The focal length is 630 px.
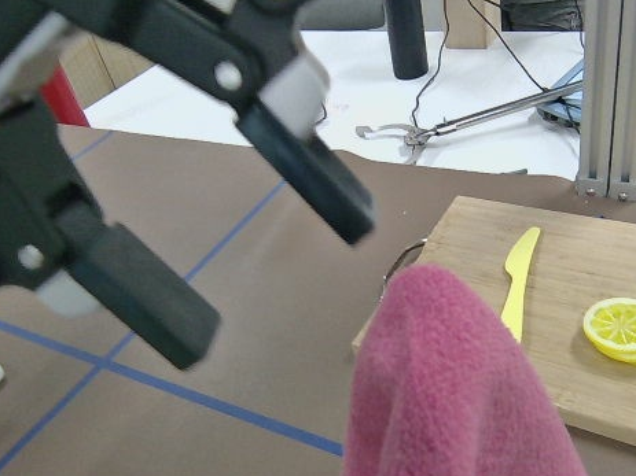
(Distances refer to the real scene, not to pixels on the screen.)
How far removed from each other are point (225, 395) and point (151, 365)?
0.095 meters

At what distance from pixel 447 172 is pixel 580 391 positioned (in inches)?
14.46

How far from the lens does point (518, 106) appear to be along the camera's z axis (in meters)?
1.036

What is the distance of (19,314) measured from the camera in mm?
738

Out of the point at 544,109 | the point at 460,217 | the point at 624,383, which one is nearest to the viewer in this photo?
the point at 624,383

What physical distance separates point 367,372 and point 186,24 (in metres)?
0.099

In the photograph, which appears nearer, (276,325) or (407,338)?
(407,338)

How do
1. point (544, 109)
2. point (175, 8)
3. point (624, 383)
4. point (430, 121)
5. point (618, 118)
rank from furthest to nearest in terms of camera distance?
1. point (430, 121)
2. point (544, 109)
3. point (618, 118)
4. point (624, 383)
5. point (175, 8)

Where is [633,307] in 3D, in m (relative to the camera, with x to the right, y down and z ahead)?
(0.254, 0.056, 0.493)

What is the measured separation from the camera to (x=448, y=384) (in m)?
0.156

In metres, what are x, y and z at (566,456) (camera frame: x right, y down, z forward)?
(0.073, 0.064, 0.181)

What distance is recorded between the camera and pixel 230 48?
0.513 ft

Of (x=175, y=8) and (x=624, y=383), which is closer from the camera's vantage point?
(x=175, y=8)

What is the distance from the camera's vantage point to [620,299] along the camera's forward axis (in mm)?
503

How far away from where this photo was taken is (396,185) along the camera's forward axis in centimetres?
77.3

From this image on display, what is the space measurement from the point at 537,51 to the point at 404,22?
278 mm

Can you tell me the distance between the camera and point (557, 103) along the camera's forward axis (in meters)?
1.019

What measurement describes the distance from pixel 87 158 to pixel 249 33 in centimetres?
94.8

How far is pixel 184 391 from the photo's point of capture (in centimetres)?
58.3

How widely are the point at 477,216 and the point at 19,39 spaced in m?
0.562

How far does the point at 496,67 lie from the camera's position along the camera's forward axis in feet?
4.074

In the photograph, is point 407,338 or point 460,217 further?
point 460,217

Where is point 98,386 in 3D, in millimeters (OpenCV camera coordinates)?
(-207, 141, 615)
